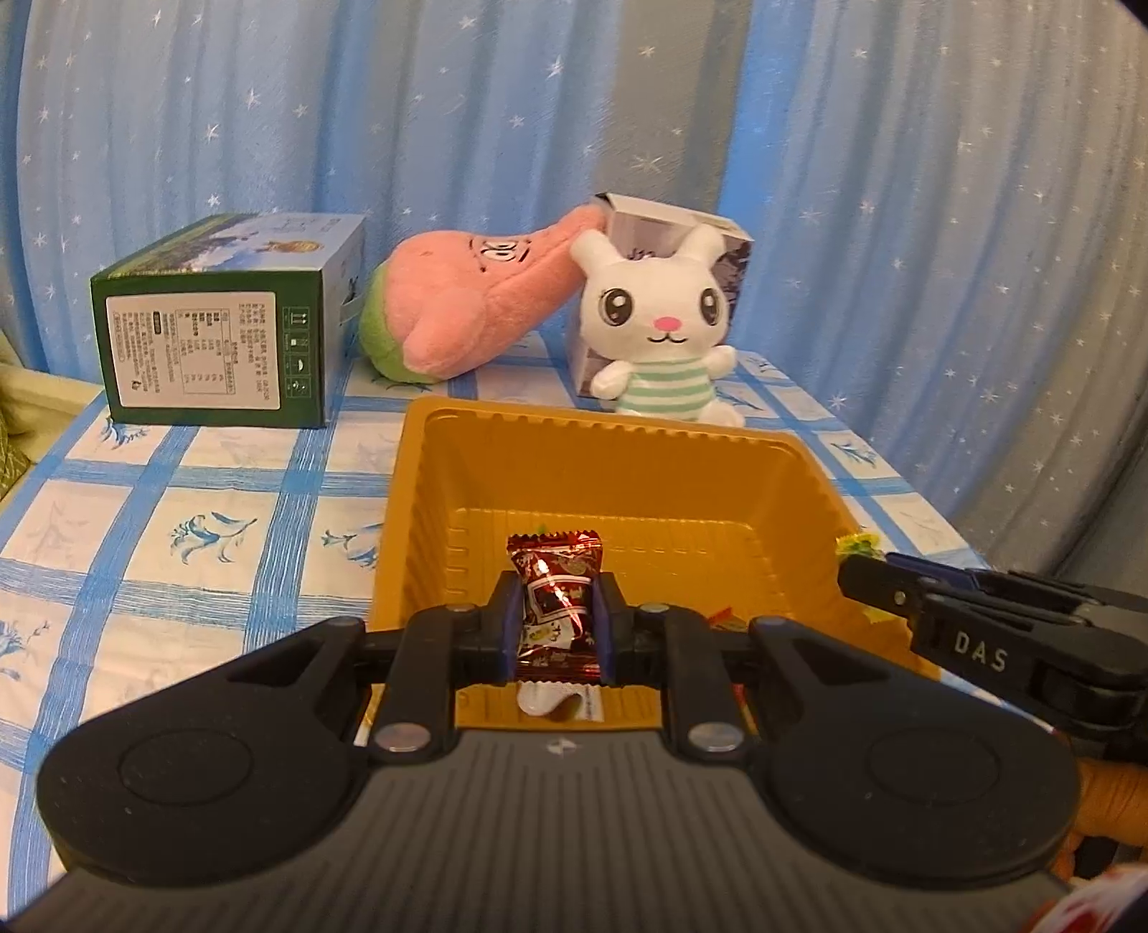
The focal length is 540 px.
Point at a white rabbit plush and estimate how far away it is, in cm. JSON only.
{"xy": [651, 316], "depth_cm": 40.1}
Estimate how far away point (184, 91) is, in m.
0.519
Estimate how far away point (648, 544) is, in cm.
35.2
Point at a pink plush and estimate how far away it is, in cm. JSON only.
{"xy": [460, 296], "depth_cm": 42.9}
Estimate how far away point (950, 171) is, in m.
0.552
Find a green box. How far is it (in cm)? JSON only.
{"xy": [217, 325], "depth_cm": 33.0}
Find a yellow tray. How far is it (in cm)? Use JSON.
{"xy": [707, 519], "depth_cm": 38.0}
